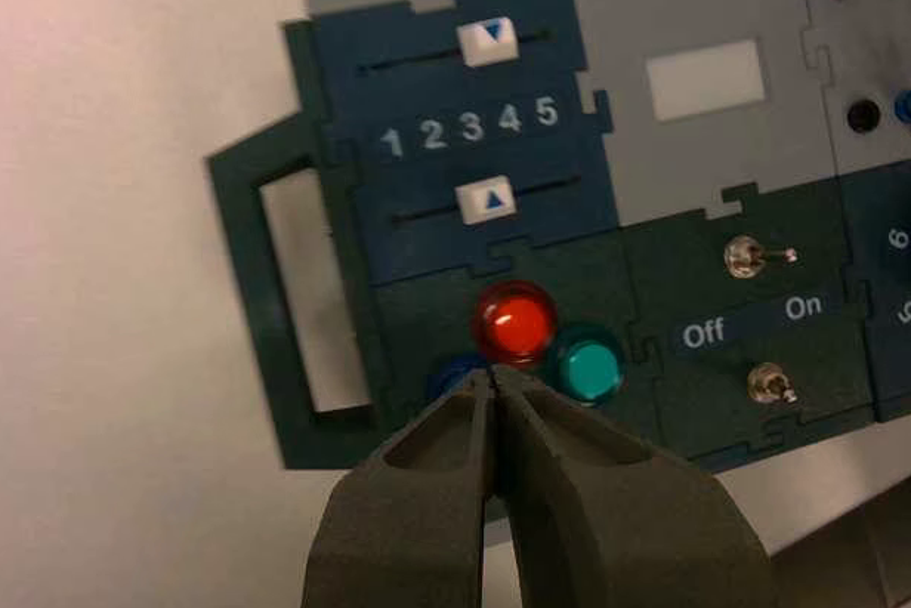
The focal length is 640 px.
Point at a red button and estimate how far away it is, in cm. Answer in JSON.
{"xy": [513, 321], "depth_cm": 23.9}
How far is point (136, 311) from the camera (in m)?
0.309
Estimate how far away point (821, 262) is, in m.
0.270
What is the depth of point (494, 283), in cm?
24.7
